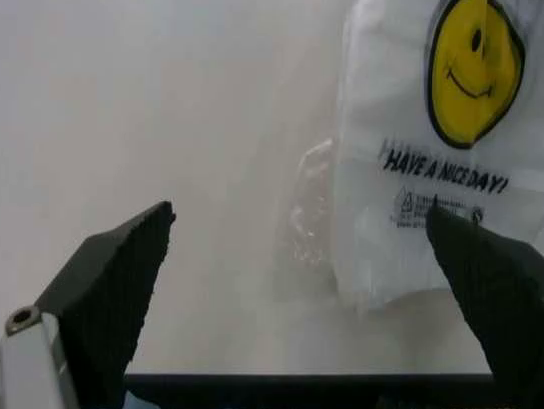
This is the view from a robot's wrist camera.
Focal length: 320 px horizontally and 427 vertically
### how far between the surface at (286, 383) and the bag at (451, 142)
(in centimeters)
30.6 cm.

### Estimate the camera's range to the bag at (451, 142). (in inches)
13.5 in.

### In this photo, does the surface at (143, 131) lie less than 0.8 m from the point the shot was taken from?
Yes.

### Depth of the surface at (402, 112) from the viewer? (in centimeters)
30.6 cm.

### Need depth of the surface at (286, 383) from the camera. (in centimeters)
44.1 cm.

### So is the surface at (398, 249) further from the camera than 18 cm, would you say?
Yes.

